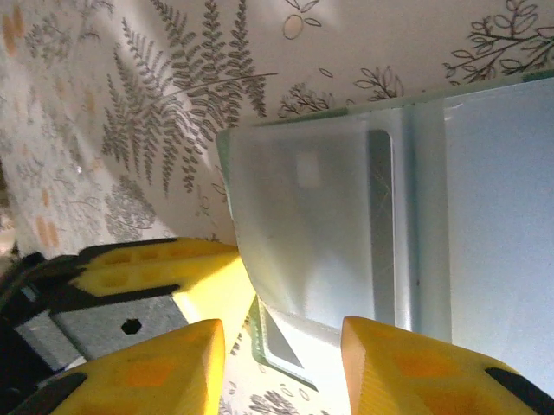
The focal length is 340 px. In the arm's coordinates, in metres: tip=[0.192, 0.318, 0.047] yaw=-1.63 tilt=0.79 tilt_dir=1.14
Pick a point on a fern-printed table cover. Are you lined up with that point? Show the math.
Fern-printed table cover: pixel (119, 90)
Spot straight below the gripper: (345, 298)
Error right in the picture: about -0.156 m
Error up in the picture: about 0.088 m
Picture right, in the arm's axes = (cos(yaw), sin(yaw)) = (cos(-1.63), sin(-1.63)) = (-0.059, -0.998)
Picture up, in the arm's axes = (-sin(yaw), cos(yaw)) = (0.998, -0.059)
Move = error right * picture right + error up * picture up = -0.156 * (-0.059, -0.998) + 0.088 * (0.998, -0.059) = (0.097, 0.150) m
Goal = tip + move = (0.192, 0.318) + (0.097, 0.150) = (0.289, 0.468) m
Length of the move = sqrt(0.097^2 + 0.150^2) = 0.179 m
Lined up (within 0.02 m)? 0.179 >= 0.02, so no
